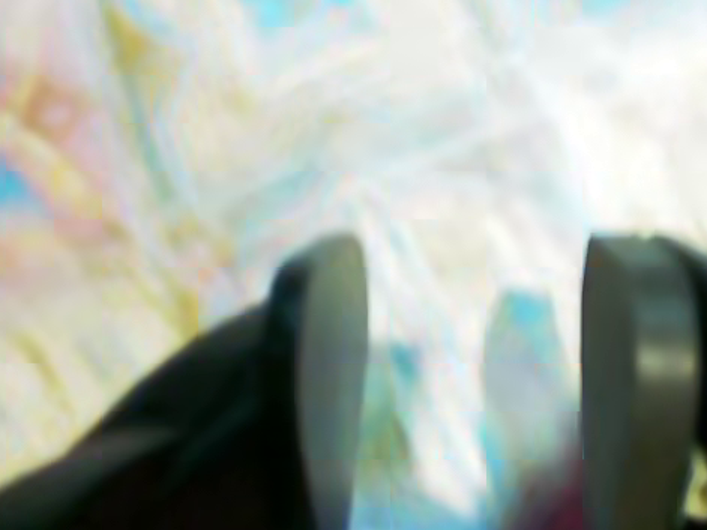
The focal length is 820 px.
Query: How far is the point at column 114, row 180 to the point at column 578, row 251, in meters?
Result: 0.103 meters
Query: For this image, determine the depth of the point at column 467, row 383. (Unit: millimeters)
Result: 168 millimeters
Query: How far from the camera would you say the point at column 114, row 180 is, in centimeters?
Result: 19.4 centimeters
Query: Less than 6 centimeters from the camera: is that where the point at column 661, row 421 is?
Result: no
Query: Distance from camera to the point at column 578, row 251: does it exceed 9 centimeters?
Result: yes
